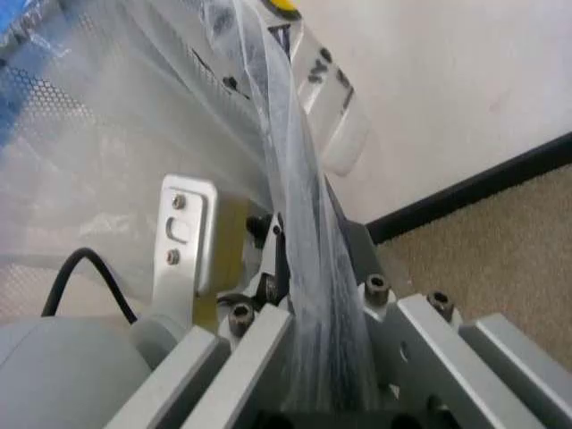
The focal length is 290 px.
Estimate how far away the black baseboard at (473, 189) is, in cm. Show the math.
Actual size ≈ 4.5 cm
Edges: (468, 178), (478, 200)
Size in pixels = √((478 − 468)² + (200 − 178)²) = 24 px
Depth = focal length × actual size ÷ size in pixels = 290 × 4.5 ÷ 24 = 54.4 cm
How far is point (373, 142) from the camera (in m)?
0.470
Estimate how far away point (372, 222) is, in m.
0.571
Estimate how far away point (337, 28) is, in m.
0.372
